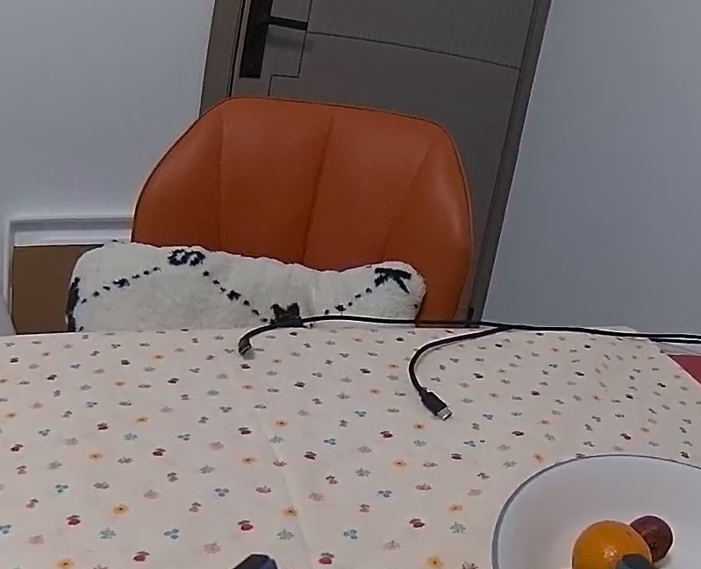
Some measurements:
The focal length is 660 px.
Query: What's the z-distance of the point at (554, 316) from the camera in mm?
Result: Approx. 1624 millimeters
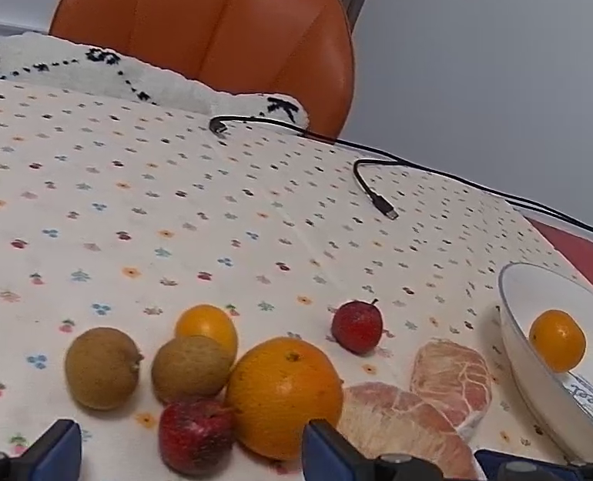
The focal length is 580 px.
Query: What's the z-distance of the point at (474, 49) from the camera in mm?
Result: Approx. 1397 millimeters
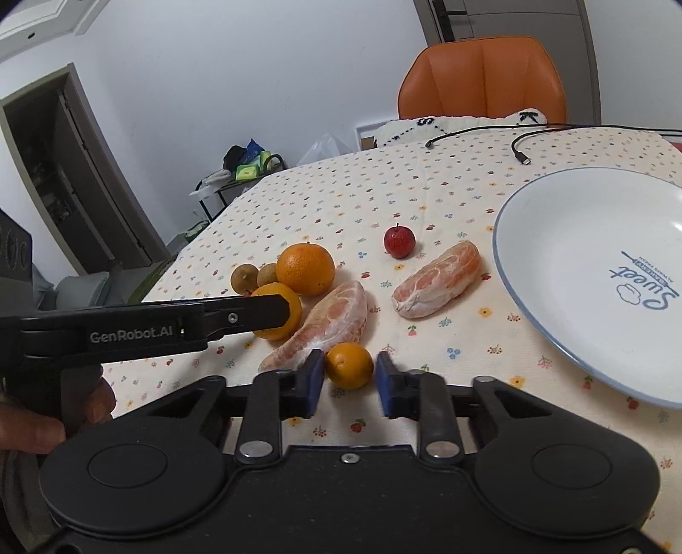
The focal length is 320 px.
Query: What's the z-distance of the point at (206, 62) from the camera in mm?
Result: Approx. 1483 millimeters
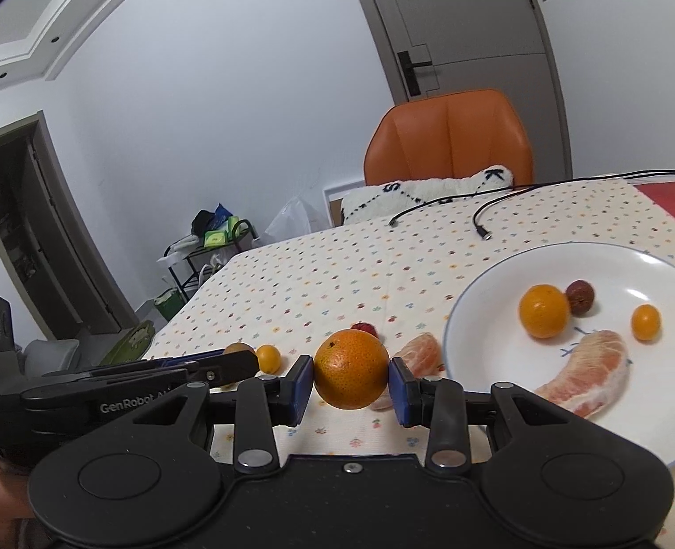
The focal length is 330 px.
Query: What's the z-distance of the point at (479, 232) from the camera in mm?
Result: Approx. 378 millimeters
